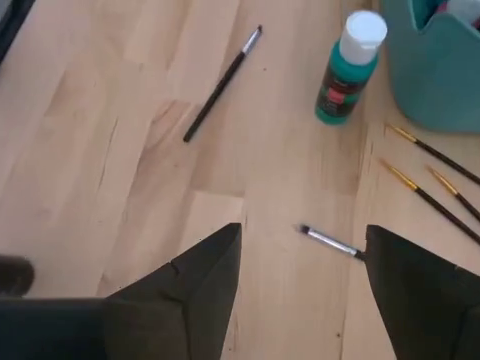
If the thin dark long-handled paintbrush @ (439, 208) and the bottle @ (355, 49) traded places, would the thin dark long-handled paintbrush then be on the right or left of the bottle @ (355, 49) in the photo?
Answer:
left
If this photo were mirrored left to right, would the thin dark long-handled paintbrush end up on the right half?
Answer:
no
Going by the picture, should the bottle @ (355, 49) be shifted right or left to make it more off-centre?
Answer:
right
